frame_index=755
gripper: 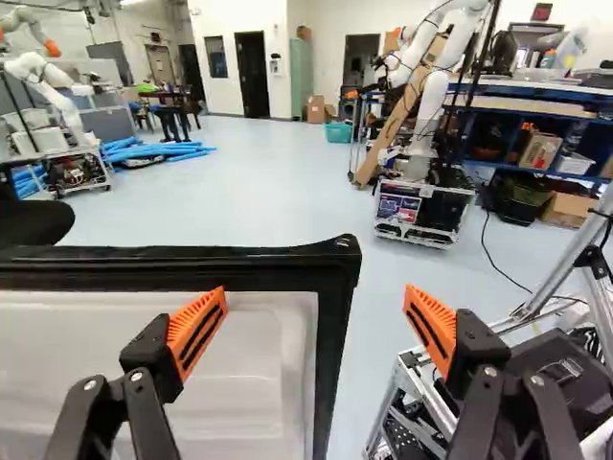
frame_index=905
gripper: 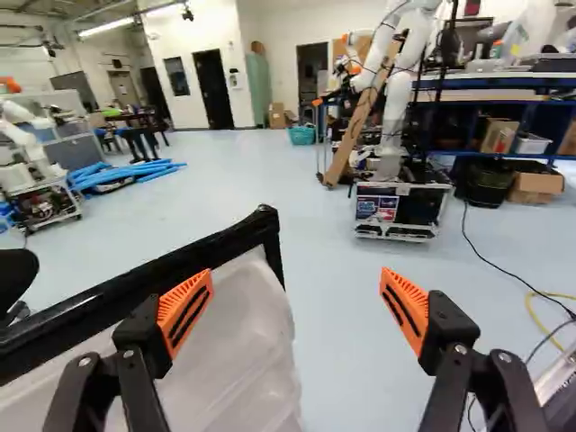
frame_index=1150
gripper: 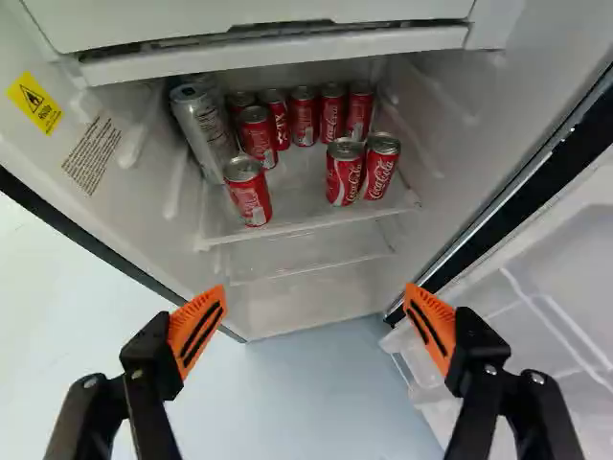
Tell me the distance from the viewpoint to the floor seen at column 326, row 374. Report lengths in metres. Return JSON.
{"estimate_m": 0.62}
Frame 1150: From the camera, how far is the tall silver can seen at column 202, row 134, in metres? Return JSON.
{"estimate_m": 0.35}
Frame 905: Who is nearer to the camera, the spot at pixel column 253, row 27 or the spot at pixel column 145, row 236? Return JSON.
{"estimate": "spot at pixel column 145, row 236"}
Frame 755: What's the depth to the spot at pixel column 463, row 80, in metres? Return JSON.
{"estimate_m": 1.54}
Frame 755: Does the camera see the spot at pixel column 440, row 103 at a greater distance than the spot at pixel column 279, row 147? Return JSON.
{"estimate": false}
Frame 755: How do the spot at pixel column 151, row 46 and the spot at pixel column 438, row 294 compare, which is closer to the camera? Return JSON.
{"estimate": "spot at pixel column 438, row 294"}
